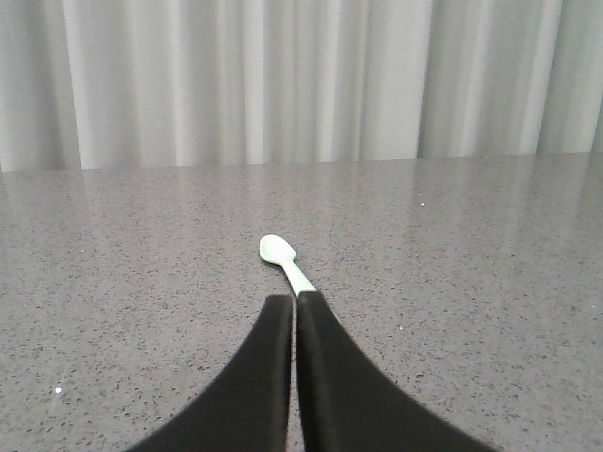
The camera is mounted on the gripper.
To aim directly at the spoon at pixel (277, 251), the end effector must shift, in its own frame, down.
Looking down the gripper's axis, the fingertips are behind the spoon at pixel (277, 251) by 28.2cm.
